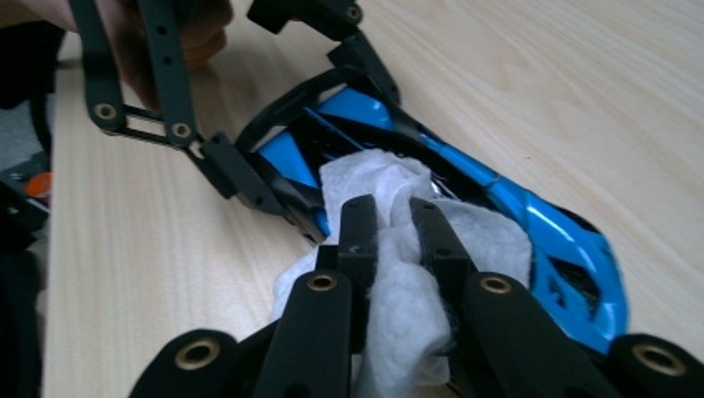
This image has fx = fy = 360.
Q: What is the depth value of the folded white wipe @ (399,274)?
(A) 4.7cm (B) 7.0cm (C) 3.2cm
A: (B)
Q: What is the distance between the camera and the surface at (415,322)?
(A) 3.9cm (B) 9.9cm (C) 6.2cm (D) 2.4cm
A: (C)
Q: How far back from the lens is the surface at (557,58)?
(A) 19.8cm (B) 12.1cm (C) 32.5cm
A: (A)
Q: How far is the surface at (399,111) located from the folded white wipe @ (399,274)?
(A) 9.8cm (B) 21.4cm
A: (A)
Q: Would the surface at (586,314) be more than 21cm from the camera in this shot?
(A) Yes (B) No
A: (B)
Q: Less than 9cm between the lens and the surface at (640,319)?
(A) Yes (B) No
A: (B)
